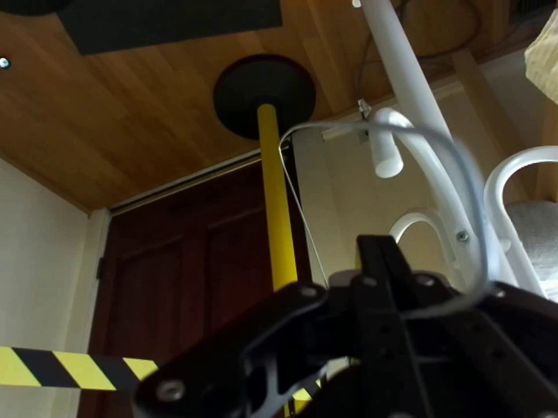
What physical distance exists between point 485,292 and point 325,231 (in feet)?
4.128

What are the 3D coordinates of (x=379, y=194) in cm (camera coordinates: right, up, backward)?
(32.5, 4.8, -136.8)

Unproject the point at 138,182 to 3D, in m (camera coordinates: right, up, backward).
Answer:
(-0.584, 0.110, -1.815)

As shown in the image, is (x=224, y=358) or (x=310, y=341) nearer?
(x=224, y=358)

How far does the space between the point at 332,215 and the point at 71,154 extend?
3.344 feet

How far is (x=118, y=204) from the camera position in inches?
75.66

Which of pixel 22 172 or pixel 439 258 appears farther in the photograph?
pixel 22 172

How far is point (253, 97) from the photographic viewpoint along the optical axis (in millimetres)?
1444

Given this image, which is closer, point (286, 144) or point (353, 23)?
point (353, 23)

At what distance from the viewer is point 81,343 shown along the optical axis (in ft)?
5.117

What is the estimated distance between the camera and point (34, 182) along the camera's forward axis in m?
1.724

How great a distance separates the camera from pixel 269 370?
0.341ft

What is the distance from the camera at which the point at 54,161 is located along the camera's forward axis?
1675 millimetres

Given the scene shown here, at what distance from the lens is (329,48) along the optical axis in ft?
4.461

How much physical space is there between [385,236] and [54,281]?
1.734m

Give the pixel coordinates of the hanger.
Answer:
(475, 186)

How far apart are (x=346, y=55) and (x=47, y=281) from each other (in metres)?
1.330

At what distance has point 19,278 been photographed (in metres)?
1.511
